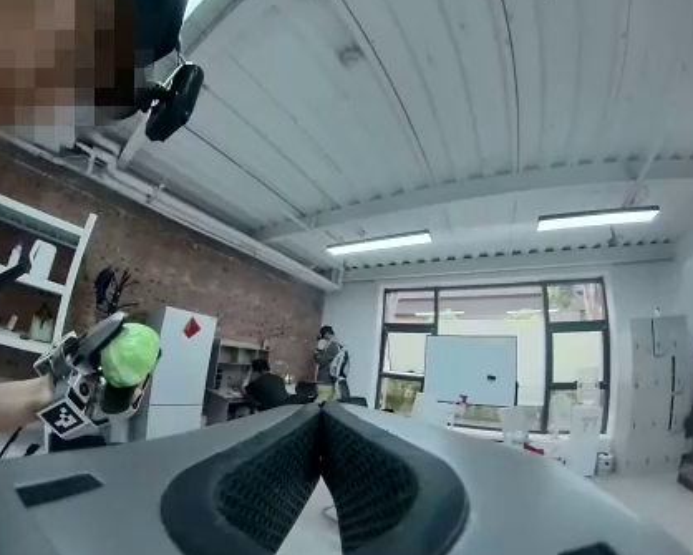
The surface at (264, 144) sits 1.87 m from the camera.
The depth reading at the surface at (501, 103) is 1.32 m.
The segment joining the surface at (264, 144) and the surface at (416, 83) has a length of 1.25 m.
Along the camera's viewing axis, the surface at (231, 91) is 1.37 m out.
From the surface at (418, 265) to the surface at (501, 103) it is 2.89 m.
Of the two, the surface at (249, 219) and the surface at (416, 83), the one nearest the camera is the surface at (416, 83).
